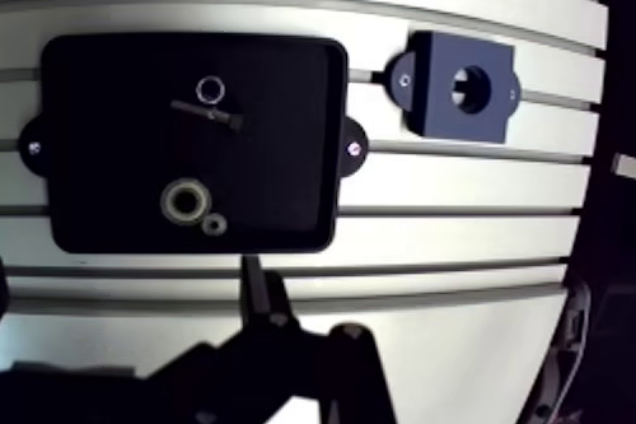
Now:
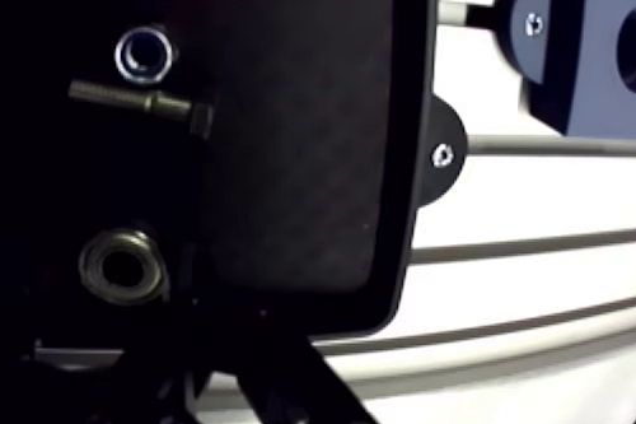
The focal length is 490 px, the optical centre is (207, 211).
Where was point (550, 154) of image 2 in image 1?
[424, 154]
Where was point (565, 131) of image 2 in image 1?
[423, 134]
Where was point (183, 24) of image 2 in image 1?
[227, 77]
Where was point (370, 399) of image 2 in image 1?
[323, 312]
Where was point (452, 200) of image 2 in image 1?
[364, 178]
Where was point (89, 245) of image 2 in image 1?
[168, 187]
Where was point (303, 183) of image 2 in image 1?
[281, 161]
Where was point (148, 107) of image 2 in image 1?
[210, 115]
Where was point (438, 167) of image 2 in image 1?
[351, 155]
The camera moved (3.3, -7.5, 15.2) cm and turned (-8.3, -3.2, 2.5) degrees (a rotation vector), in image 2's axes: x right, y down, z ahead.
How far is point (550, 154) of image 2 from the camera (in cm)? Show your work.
In image 1: (424, 154)
Lens distortion: too large to triangulate
Depth ~ 17.1 cm
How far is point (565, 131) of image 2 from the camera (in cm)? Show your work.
In image 1: (423, 134)
Lens distortion: too large to triangulate
Depth ~ 14.0 cm
